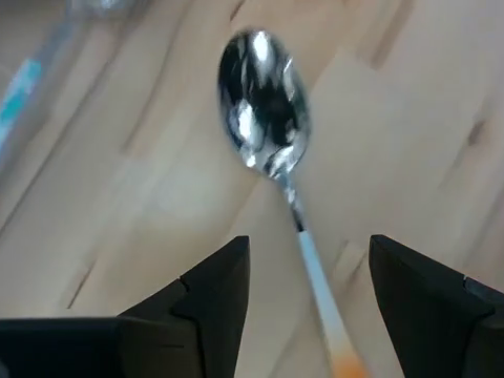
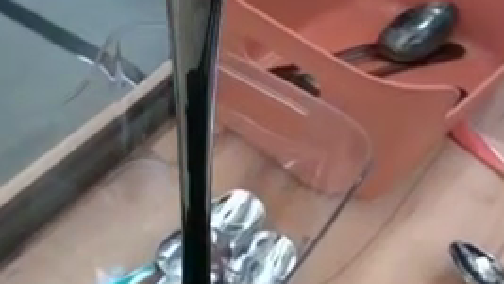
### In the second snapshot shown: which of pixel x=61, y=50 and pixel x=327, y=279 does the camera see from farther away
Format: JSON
{"answer": "pixel x=61, y=50"}

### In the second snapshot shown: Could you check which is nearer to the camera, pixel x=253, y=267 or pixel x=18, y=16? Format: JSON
{"answer": "pixel x=253, y=267"}

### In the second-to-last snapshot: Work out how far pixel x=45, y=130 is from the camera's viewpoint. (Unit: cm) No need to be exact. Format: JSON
{"answer_cm": 14}

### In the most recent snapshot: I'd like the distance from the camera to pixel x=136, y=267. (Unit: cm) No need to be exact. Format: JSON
{"answer_cm": 37}

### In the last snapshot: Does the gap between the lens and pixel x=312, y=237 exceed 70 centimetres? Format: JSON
{"answer": false}

